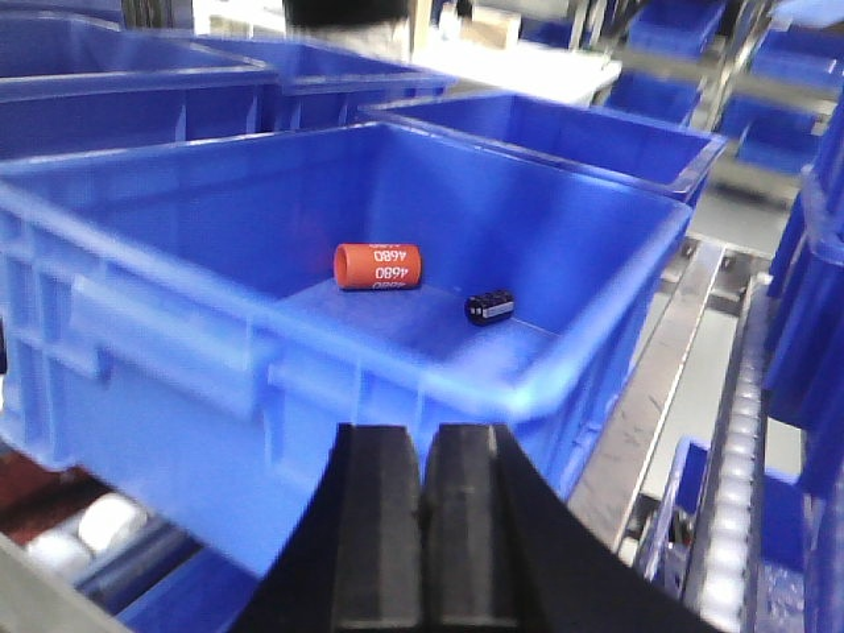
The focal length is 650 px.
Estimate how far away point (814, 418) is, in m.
0.52
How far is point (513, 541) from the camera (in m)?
0.09
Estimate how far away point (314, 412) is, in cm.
26.7
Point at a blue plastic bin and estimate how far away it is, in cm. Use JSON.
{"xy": [654, 157], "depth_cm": 93.1}
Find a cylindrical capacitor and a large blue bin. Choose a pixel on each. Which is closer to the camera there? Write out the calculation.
Cylindrical capacitor: at (364, 267), depth ≈ 62.0 cm
Large blue bin: at (191, 356), depth ≈ 27.0 cm
Comparison: 27.0 < 62.0
Closer: large blue bin
